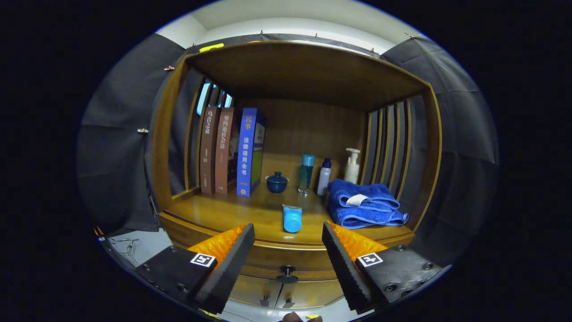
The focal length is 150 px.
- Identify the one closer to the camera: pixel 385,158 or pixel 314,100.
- pixel 385,158
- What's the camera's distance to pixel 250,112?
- about 338 mm
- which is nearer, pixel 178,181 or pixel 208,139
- pixel 208,139
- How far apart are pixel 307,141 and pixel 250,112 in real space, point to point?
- about 245 mm
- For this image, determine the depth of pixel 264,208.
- about 316 mm
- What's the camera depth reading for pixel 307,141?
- about 513 mm
